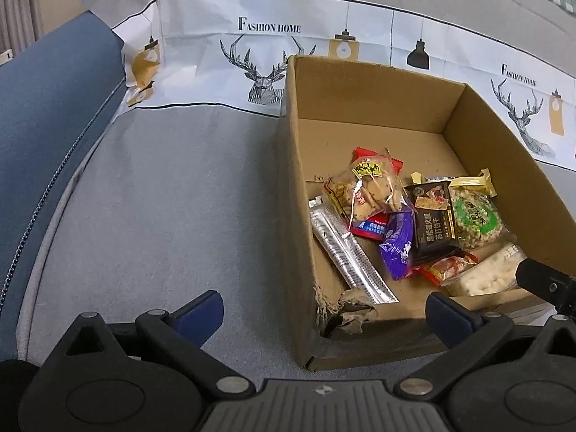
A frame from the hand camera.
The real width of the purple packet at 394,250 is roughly 2.8 centimeters.
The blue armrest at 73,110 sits 30.6 centimeters from the camera.
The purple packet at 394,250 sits 28.1 centimeters from the camera.
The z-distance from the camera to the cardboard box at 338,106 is 43.4 centimeters.
